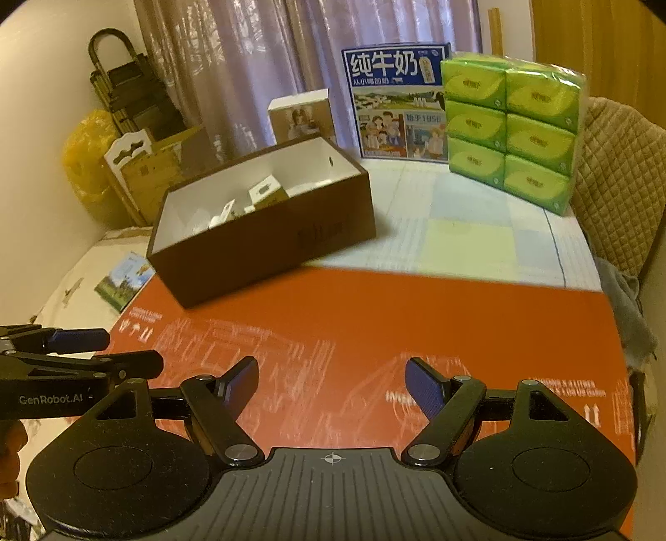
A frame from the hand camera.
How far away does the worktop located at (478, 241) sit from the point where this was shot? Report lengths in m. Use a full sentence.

In this image, the depth of the worktop located at (478, 241) is roughly 0.446 m.

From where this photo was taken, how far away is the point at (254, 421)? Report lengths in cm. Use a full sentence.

The point at (254, 421) is at a depth of 31.4 cm.

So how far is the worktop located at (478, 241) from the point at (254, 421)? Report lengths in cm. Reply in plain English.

Straight-line distance, the worktop located at (478, 241) to the point at (254, 421): 40.5 cm.

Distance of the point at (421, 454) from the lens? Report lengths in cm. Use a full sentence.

The point at (421, 454) is at a depth of 5.7 cm.

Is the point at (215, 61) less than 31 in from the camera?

no

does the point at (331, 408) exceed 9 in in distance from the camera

yes

